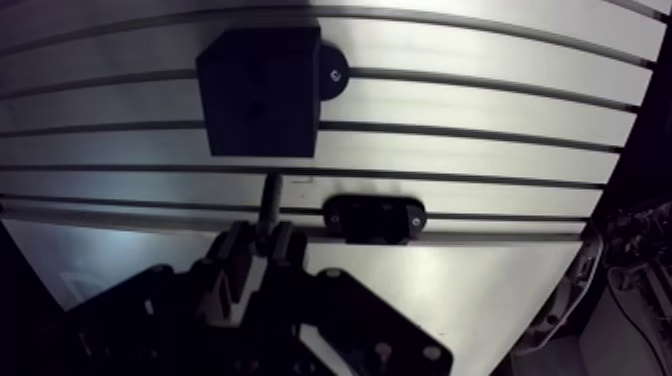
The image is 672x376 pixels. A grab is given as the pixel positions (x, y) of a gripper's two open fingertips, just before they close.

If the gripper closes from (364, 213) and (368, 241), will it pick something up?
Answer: Yes

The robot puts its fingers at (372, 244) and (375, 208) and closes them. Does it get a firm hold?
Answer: Yes

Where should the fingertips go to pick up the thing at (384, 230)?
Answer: [[367, 202], [390, 248]]

